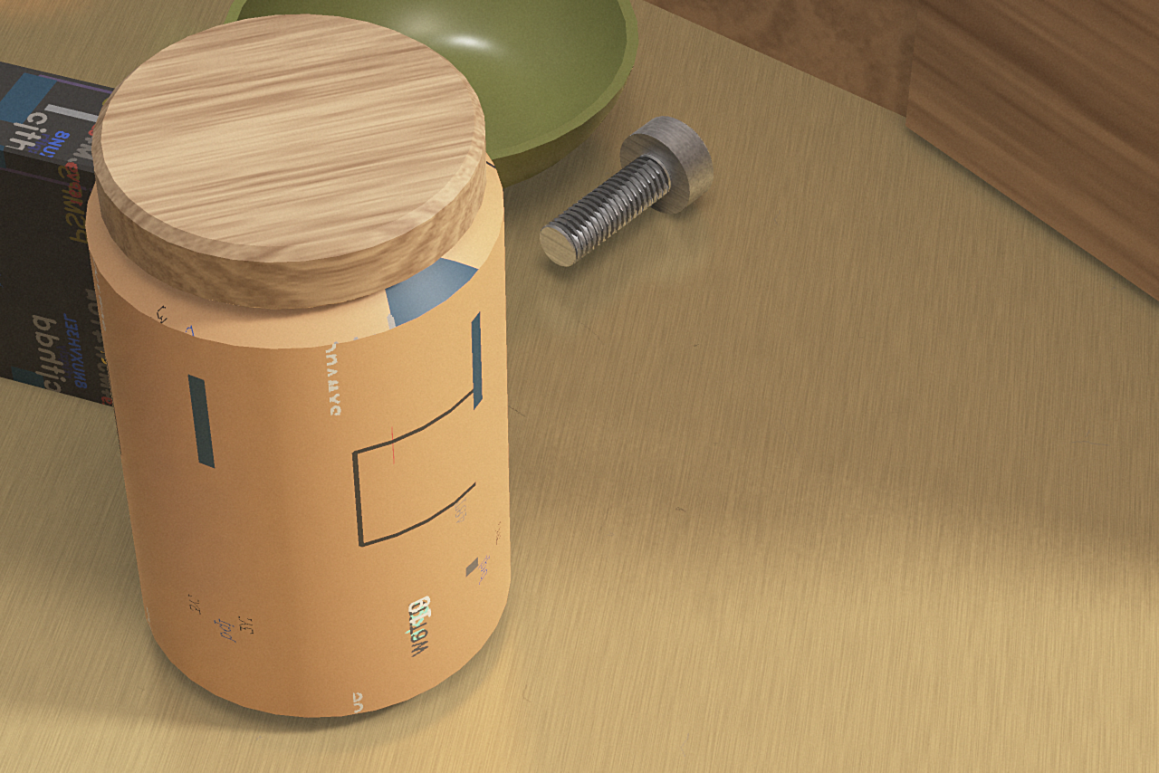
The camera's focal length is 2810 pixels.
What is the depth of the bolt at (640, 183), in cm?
72.8
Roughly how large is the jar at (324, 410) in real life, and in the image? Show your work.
Real span ≈ 14.4 cm
Endpoints: (264, 17), (371, 711)
Span in pixels = √((371 - 264)² + (711 - 17)²) = 702 px
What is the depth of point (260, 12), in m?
0.72
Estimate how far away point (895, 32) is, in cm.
72.1
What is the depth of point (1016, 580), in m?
0.62
